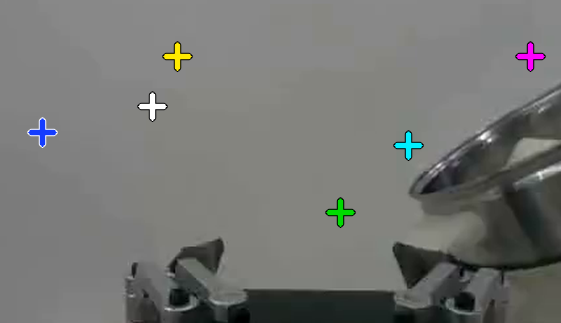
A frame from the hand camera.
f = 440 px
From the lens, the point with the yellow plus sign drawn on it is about 24.6 inches away.
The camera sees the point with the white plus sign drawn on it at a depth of 24.5 inches.
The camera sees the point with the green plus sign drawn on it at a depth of 25.8 inches.
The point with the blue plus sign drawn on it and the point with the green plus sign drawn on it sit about 17.4 inches from each other.
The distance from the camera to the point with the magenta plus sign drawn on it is 27.3 inches.
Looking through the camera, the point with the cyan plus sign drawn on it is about 26.3 inches away.
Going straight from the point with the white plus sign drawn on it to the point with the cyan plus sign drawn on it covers 15.3 inches.
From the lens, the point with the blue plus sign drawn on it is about 24.0 inches away.
